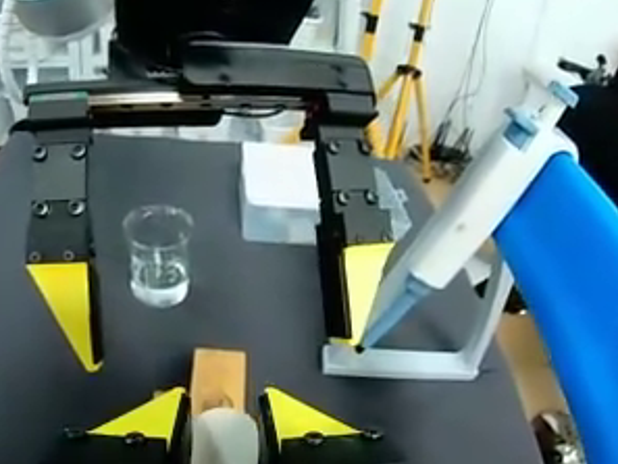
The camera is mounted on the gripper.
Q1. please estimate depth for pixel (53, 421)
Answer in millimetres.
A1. 290 millimetres

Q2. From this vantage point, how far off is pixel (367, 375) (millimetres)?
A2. 400 millimetres

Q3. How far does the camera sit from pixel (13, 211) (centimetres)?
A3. 47.0 centimetres

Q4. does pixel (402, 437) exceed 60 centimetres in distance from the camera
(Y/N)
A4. N

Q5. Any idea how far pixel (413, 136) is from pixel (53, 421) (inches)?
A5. 97.6 inches

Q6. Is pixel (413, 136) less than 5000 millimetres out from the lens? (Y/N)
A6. Y

